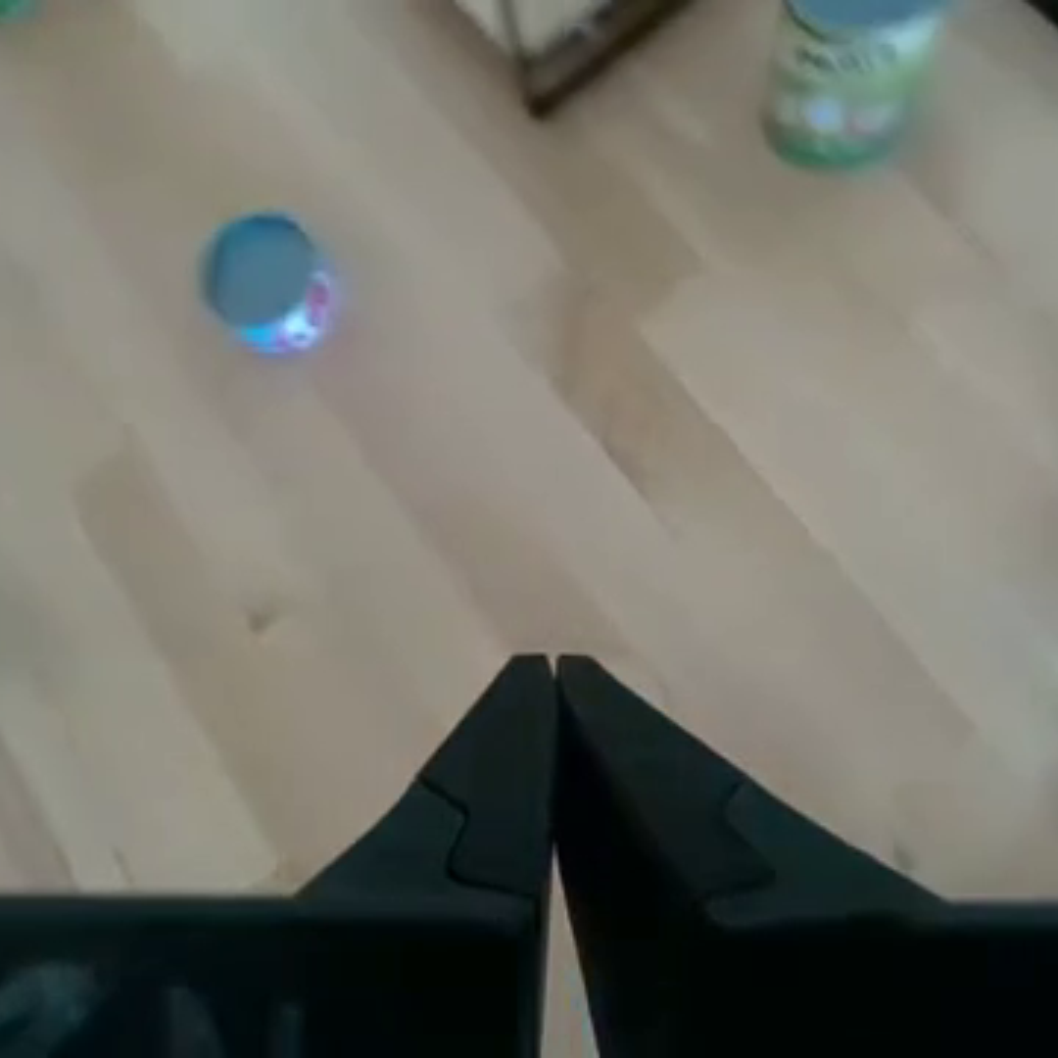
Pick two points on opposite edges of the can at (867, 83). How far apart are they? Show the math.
Actual span ≈ 6.1 cm
Edges: (771, 83), (921, 83)
Span in pixels = 921 − 771 = 150 px
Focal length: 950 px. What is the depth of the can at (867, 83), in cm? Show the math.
Depth = focal length × actual span / span in pixels = 950 × 6.1 / 150 = 38.6 cm
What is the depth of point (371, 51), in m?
0.514
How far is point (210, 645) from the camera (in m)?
0.471
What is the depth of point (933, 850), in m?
0.380
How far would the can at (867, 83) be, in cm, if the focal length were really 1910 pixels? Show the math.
Depth = focal length × actual span / span in pixels = 1910 × 6.1 / 150 = 77.7 cm
